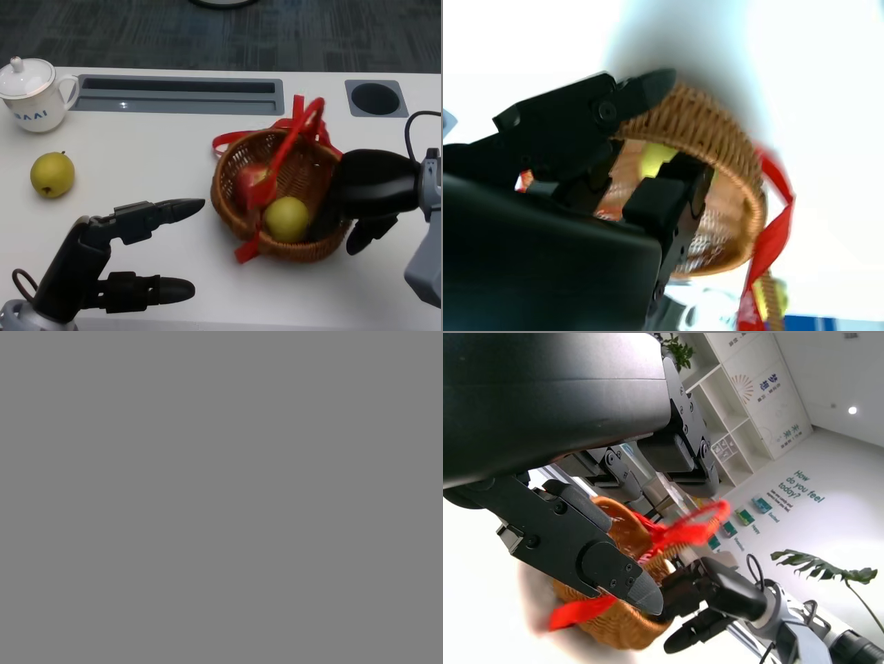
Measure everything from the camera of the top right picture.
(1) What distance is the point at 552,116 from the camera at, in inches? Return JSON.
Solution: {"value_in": 3.1}
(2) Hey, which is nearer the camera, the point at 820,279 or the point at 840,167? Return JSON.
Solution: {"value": "point at 840,167"}
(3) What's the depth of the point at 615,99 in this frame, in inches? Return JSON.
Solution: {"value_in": 3.5}
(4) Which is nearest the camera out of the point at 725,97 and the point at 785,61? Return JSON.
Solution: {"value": "point at 785,61"}
